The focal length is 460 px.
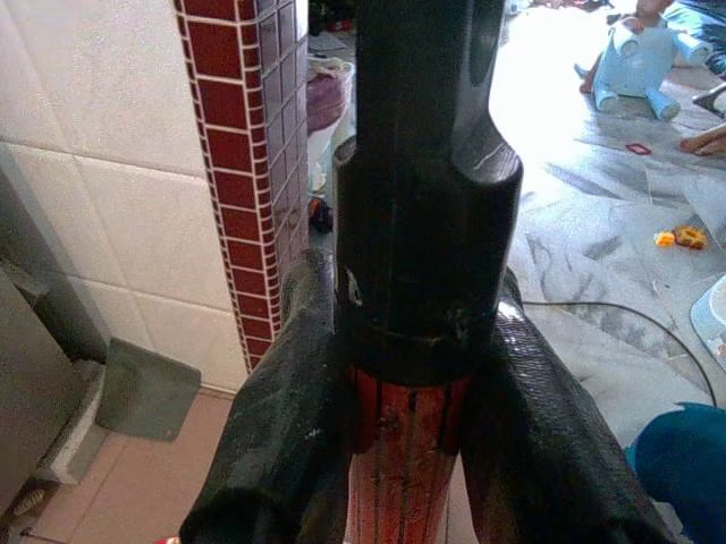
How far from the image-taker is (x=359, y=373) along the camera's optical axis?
2.69 inches

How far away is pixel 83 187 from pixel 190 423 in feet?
1.531

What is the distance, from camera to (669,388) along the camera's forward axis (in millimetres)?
965

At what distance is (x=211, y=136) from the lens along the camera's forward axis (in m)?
0.480

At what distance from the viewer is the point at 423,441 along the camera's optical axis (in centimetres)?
7.4

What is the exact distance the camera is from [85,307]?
2.629ft

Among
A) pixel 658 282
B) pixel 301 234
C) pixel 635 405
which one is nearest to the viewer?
pixel 301 234

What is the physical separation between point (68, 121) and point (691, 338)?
4.083ft

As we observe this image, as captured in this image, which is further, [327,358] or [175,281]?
[175,281]

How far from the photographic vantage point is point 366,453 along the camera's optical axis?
80mm

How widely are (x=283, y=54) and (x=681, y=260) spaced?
1231 millimetres

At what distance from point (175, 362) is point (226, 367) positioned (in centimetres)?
10.8

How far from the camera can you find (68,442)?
758mm

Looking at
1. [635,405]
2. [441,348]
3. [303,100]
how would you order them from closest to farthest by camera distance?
[441,348] < [303,100] < [635,405]

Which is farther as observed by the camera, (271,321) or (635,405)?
(635,405)

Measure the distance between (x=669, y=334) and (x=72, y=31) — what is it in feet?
3.996

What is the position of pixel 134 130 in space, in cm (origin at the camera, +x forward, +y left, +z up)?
(50.8, 25.1, 15.2)

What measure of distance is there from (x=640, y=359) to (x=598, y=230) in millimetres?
449

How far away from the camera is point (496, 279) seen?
6.1cm

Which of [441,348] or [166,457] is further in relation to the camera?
[166,457]

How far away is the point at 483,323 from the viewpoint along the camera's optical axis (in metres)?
0.064

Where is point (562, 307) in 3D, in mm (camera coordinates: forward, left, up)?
(1111, -474, -90)

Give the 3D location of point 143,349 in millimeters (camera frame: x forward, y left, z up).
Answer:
(857, 406, -147)
